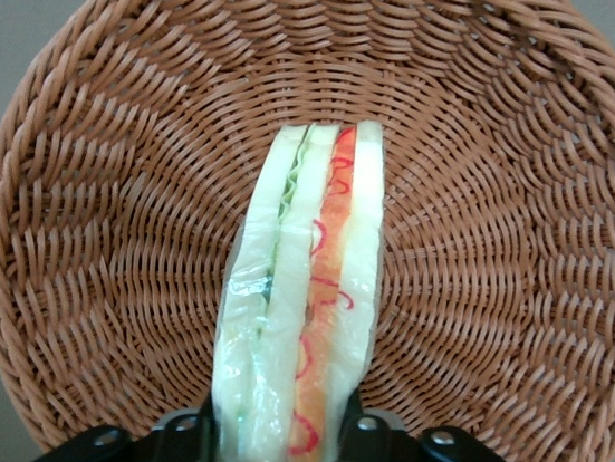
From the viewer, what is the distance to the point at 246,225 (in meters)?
0.15

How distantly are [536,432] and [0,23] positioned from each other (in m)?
0.33

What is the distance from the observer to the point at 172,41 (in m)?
0.19

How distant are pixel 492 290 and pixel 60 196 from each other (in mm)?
210

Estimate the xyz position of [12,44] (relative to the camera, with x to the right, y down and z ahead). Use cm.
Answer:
(-15.0, -9.5, 23.0)

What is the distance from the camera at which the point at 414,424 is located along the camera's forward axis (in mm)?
229

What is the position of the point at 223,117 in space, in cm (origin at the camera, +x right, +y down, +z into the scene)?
(-4.1, -5.5, 21.4)

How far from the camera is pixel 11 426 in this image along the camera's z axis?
0.842ft

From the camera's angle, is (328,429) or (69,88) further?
(69,88)

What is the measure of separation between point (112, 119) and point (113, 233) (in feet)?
0.20

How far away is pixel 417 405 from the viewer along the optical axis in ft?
0.75

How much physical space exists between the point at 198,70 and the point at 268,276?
0.12 m

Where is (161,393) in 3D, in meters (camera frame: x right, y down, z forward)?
(-0.080, 0.089, 0.236)

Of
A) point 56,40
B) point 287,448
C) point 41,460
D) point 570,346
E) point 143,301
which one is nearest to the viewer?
point 41,460

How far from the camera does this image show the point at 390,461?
0.10 meters

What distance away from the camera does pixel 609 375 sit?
17.9 cm

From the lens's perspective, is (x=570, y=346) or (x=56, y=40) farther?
(x=570, y=346)

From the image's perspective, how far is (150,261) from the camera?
0.23 metres

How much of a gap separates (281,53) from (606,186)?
15.5 cm

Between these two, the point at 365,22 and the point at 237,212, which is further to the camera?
the point at 237,212

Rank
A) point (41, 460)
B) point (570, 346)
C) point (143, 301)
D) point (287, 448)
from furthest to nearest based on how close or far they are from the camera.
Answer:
point (143, 301), point (570, 346), point (287, 448), point (41, 460)

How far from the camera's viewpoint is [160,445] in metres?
0.11
